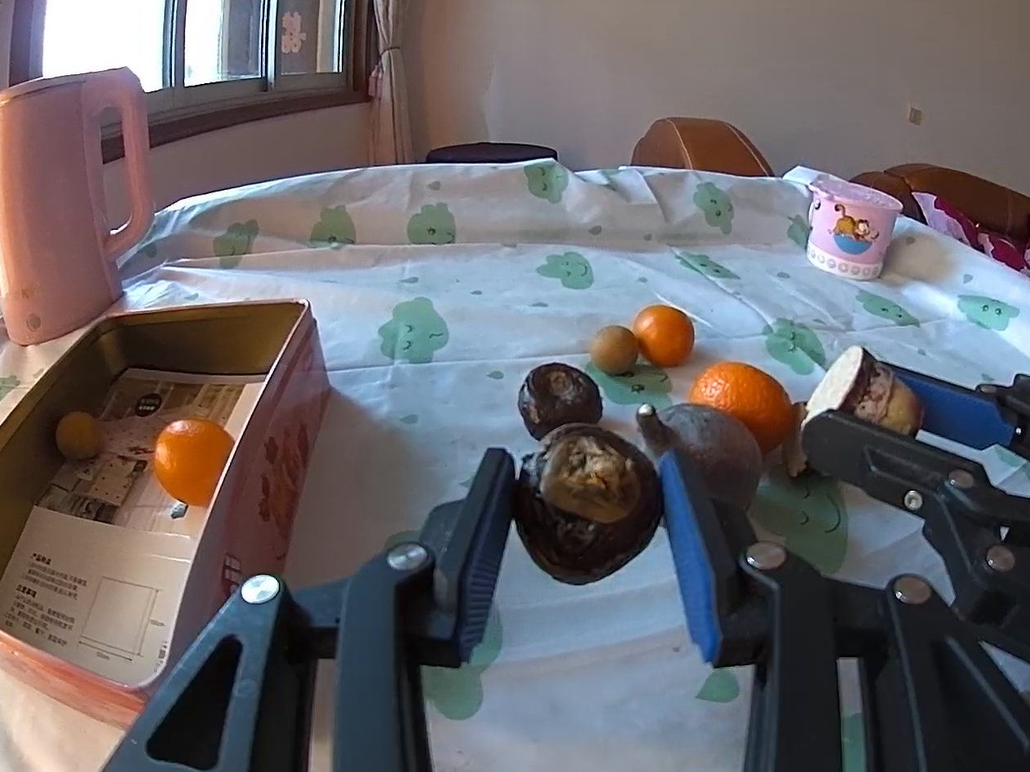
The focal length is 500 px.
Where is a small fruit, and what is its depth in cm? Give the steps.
Pixel: (666, 335)
Edges: (654, 305), (677, 365)
Size in pixels = √((677 − 654)² + (365 − 305)²) = 64 px
Real size ≈ 3.5 cm
Depth = focal length × real size ÷ size in pixels = 500 × 3.5 ÷ 64 = 27.3 cm
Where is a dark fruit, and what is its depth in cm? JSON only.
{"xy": [590, 505], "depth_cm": 10.6}
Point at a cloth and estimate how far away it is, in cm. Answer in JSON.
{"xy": [585, 721], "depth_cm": 10.6}
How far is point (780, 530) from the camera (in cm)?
17.2
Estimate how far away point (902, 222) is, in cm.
49.0
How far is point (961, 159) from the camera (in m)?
2.31
